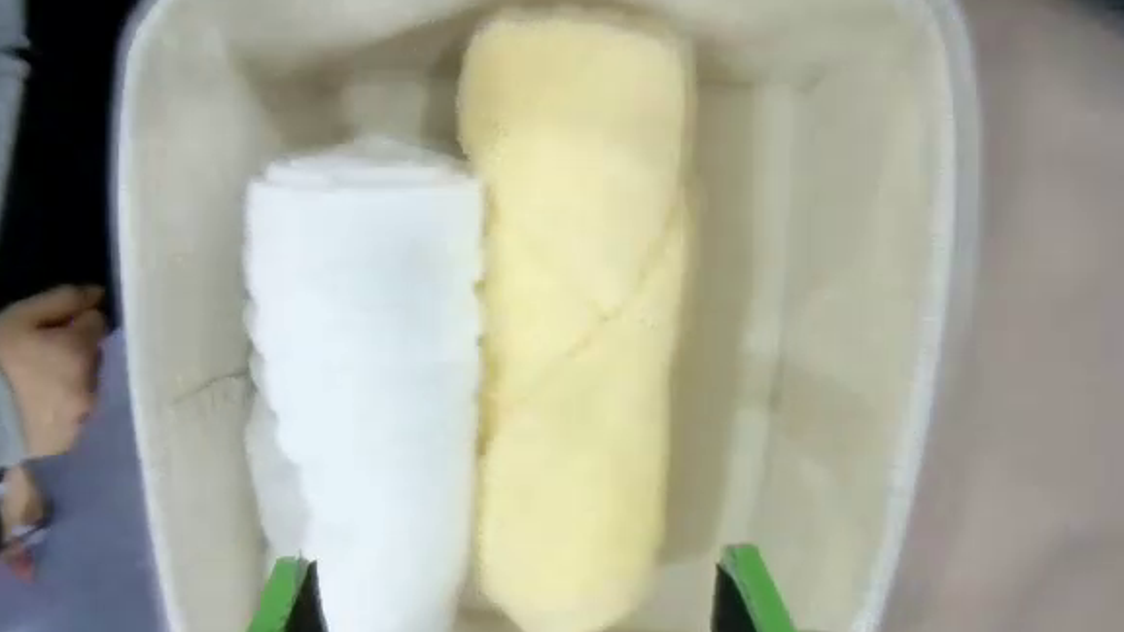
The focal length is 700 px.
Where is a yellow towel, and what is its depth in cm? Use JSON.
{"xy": [572, 98], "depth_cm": 21.1}
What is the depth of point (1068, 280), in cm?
26.0
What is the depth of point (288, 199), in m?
0.198
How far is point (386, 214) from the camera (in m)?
0.200
